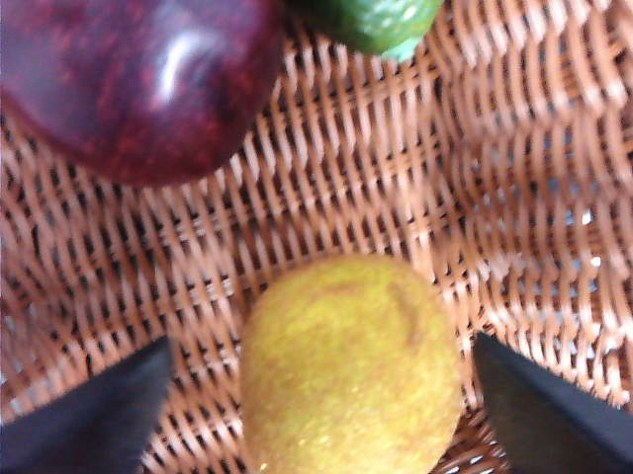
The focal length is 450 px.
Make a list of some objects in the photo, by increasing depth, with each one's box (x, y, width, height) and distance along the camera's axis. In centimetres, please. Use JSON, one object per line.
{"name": "dark red apple", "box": [1, 0, 282, 186], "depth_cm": 8.4}
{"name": "green avocado", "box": [287, 0, 155, 61], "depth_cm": 10.6}
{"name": "brown wicker basket", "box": [1, 0, 632, 474], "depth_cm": 13.3}

